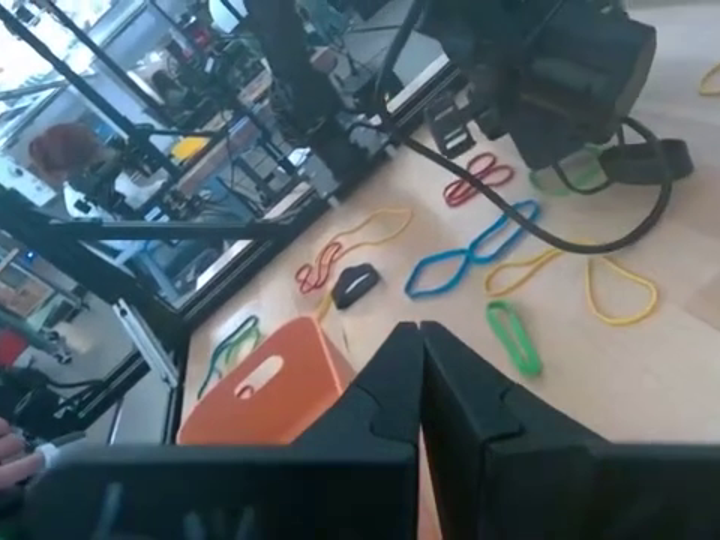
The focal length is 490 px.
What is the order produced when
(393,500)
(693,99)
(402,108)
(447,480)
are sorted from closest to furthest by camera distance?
1. (393,500)
2. (447,480)
3. (693,99)
4. (402,108)

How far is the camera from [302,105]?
0.62m

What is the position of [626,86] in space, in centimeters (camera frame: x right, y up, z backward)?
(15.9, 10.9, -28.3)

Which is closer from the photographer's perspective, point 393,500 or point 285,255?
point 393,500

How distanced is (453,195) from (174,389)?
1.420 feet

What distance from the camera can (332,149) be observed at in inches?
26.97

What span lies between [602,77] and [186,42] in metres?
2.55

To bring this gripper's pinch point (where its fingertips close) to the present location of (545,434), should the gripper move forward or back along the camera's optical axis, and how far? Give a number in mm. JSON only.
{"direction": "back", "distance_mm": 49}

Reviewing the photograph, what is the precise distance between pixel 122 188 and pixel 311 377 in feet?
6.02

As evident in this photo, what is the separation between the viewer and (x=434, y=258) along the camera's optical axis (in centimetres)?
45.6

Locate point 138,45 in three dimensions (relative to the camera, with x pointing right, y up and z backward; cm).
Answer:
(-108.5, 110.1, -240.0)

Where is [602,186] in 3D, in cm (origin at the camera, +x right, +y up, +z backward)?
(18.9, 6.5, -37.2)

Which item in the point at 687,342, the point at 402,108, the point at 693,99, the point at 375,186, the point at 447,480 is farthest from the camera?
the point at 402,108

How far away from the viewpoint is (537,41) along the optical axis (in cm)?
29.4

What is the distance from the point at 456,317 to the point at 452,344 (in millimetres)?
296

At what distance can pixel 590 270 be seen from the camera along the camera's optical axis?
32.8 centimetres

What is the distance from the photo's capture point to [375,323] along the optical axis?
0.45 m

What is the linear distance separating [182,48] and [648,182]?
8.319 ft

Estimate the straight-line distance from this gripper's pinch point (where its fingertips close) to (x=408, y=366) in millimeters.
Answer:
27

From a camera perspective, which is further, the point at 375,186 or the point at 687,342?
the point at 375,186

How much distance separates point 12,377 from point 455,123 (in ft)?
2.36

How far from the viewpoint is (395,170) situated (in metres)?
0.67

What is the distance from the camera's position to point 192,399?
0.59m

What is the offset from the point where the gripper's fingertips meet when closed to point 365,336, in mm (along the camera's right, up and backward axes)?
(-8, -43, -338)

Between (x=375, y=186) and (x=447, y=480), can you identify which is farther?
(x=375, y=186)

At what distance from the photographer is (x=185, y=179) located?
1985 millimetres

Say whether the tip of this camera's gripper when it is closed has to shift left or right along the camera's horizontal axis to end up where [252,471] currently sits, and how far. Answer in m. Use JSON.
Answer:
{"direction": "left", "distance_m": 0.021}
